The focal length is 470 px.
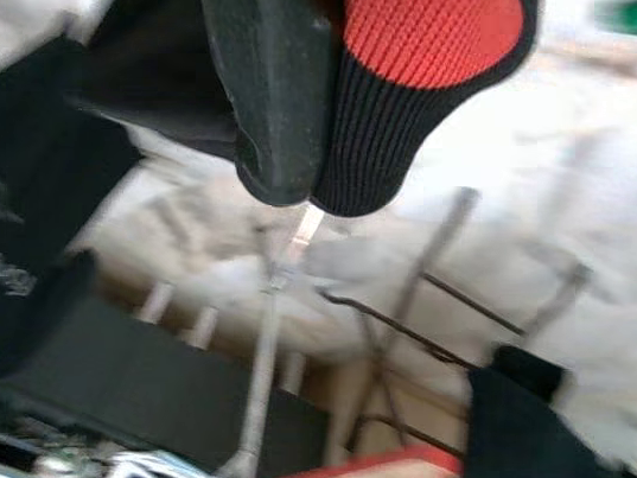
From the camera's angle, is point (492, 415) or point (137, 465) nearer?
point (492, 415)

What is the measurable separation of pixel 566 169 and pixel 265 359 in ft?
2.458

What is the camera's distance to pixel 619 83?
2.919ft

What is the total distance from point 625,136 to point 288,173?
3.595 ft

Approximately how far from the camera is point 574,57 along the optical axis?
86.4cm

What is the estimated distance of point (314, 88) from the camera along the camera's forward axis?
7.8cm

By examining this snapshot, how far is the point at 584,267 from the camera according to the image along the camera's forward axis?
48.93 inches

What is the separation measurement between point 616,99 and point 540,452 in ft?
2.330

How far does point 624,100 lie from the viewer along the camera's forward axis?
0.910m

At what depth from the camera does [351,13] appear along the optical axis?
2.85 inches

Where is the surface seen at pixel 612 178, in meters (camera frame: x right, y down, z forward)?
(0.634, -0.131, 1.035)

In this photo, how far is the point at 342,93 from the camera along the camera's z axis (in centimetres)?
7.7

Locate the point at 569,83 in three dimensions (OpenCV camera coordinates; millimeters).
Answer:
(474, -293, 901)

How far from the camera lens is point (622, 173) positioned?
1.024 meters

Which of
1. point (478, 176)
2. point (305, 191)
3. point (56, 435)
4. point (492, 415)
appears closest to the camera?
point (305, 191)

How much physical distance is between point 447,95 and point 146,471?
151.0cm

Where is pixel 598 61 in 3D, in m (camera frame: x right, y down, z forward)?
(0.507, -0.322, 0.865)

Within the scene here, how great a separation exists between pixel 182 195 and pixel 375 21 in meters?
1.285

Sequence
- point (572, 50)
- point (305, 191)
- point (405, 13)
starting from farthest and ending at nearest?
point (572, 50), point (305, 191), point (405, 13)

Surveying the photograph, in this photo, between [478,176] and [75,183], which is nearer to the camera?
[75,183]

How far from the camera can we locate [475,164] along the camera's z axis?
105.1 cm

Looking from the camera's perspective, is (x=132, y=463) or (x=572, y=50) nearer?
(x=572, y=50)

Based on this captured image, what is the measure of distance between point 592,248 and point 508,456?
2.763 ft
